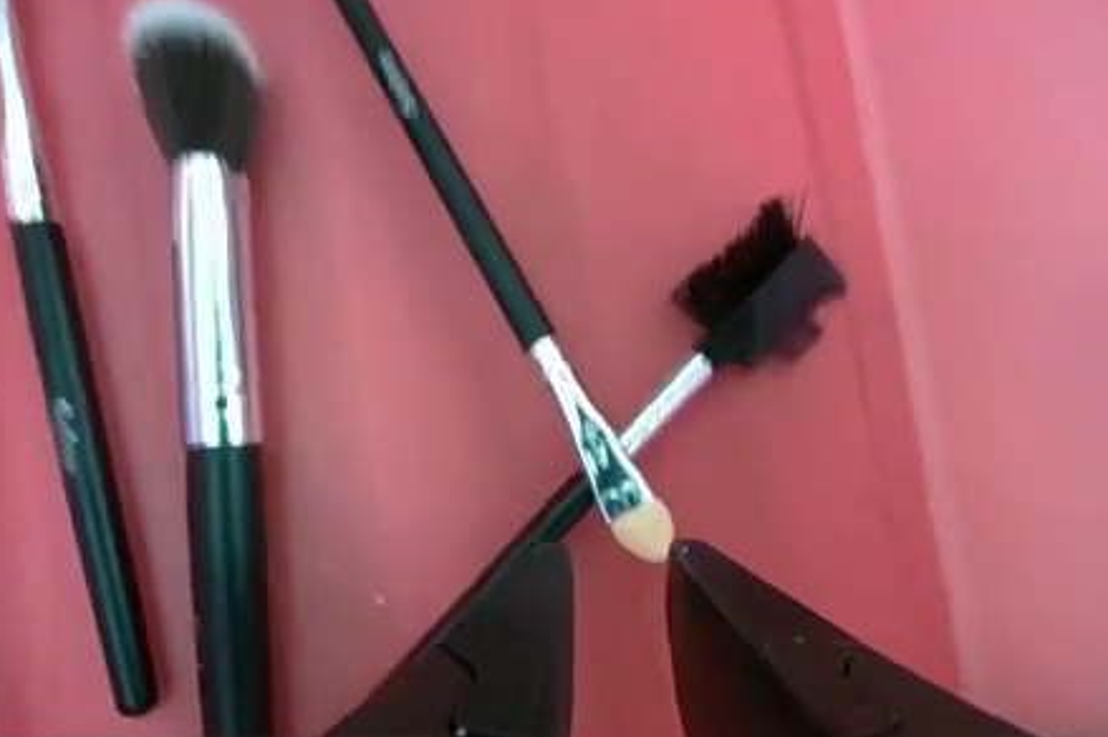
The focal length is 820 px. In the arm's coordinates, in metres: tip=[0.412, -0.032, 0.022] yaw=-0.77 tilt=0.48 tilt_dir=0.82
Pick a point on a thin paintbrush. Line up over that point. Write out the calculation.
Thin paintbrush: pixel (632, 508)
Going straight down, the gripper lands at: (617, 573)
Error right in the picture ≈ 0.002 m
Error up in the picture ≈ 0.011 m
Picture right, in the arm's axes = (cos(yaw), sin(yaw)) = (cos(-0.77), sin(-0.77)) = (0.718, -0.696)
Picture up, in the arm's axes = (-sin(yaw), cos(yaw)) = (0.696, 0.718)
Move = error right * picture right + error up * picture up = 0.002 * (0.718, -0.696) + 0.011 * (0.696, 0.718) = (0.009, 0.007) m
Target = tip + move = (0.412, -0.032) + (0.009, 0.007) = (0.421, -0.025) m
Length of the move = sqrt(0.009^2 + 0.007^2) = 0.011 m
Lined up before the move (within 0.02 m)? 0.011 < 0.02, so yes
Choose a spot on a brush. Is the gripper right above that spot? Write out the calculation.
Brush: pixel (36, 230)
Going straight down, the gripper lands at: (617, 573)
Error right in the picture ≈ -0.096 m
Error up in the picture ≈ 0.057 m
Picture right, in the arm's axes = (cos(yaw), sin(yaw)) = (cos(-0.77), sin(-0.77)) = (0.718, -0.696)
Picture up, in the arm's axes = (-sin(yaw), cos(yaw)) = (0.696, 0.718)
Move = error right * picture right + error up * picture up = -0.096 * (0.718, -0.696) + 0.057 * (0.696, 0.718) = (-0.029, 0.108) m
Target = tip + move = (0.412, -0.032) + (-0.029, 0.108) = (0.383, 0.076) m
Length of the move = sqrt((-0.029)^2 + 0.108^2) = 0.112 m
Lined up (within 0.02 m)? 0.112 >= 0.02, so no
